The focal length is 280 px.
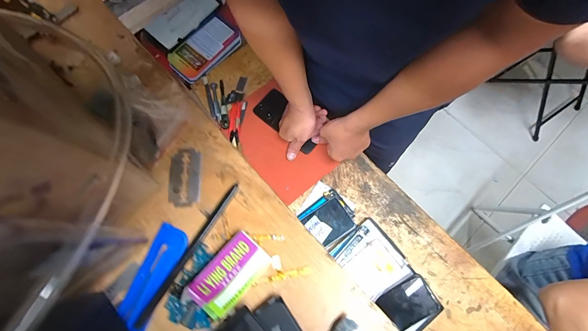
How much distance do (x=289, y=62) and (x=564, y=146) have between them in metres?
1.714

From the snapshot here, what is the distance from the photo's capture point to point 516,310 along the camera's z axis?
1.757ft

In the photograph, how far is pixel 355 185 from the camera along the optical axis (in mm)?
606

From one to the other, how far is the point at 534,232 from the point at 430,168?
52.6cm

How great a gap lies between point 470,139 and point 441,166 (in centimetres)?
19.9

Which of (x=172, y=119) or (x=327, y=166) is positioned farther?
(x=327, y=166)

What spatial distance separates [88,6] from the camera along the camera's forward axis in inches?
9.60

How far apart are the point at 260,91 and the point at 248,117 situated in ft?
0.235

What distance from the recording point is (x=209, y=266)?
0.172m

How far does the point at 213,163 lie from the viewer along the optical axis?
207 millimetres

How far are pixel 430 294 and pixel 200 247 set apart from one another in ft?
1.646

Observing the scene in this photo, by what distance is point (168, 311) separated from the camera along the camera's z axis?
178 millimetres

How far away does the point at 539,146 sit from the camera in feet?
4.399

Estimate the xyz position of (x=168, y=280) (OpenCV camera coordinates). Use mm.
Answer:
(-80, 73, 181)

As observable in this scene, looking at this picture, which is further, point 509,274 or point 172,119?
point 509,274

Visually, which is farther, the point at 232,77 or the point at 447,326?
the point at 232,77

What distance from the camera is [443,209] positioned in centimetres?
130.0

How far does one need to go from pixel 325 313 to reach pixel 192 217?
10.9cm

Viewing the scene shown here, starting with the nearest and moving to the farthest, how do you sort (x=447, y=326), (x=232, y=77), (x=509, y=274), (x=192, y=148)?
(x=192, y=148), (x=447, y=326), (x=232, y=77), (x=509, y=274)

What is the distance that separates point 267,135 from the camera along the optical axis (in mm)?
621

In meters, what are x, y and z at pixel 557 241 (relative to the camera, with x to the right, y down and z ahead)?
(0.758, 0.220, 0.817)

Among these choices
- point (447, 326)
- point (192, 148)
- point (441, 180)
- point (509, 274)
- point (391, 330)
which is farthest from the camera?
point (441, 180)

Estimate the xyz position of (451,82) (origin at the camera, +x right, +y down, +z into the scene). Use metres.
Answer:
(0.192, -0.101, 0.346)
